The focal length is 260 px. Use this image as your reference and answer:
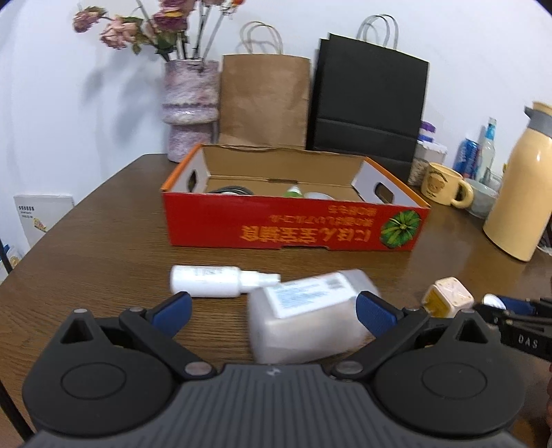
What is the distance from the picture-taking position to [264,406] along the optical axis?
0.151ft

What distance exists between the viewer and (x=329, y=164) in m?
0.484

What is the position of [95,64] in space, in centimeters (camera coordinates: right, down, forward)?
(-51.7, -47.7, 49.0)

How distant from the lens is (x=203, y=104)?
1.607 ft

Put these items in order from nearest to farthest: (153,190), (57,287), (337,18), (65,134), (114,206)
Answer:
(57,287), (114,206), (153,190), (337,18), (65,134)

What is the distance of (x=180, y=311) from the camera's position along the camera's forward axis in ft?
0.385

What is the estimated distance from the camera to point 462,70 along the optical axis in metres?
0.504

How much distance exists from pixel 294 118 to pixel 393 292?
1.452 ft

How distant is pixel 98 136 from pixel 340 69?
0.689 metres

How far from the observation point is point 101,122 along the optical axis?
1.922 feet

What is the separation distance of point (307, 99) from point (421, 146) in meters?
0.301

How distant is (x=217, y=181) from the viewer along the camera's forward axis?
0.468m

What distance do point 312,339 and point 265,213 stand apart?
0.496 feet

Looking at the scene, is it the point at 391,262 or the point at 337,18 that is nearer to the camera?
the point at 391,262

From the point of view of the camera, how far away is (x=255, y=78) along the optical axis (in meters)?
0.511

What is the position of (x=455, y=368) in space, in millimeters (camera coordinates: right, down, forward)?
(49, 38, 49)

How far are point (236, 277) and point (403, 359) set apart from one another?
0.579 feet

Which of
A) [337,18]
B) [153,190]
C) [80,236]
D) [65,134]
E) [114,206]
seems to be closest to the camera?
[80,236]

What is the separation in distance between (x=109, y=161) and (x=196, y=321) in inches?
27.08

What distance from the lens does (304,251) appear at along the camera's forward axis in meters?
0.307

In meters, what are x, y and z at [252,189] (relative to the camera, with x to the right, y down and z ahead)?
(-0.039, -0.071, 0.453)

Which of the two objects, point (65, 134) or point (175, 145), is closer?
point (175, 145)

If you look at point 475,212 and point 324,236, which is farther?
point 475,212
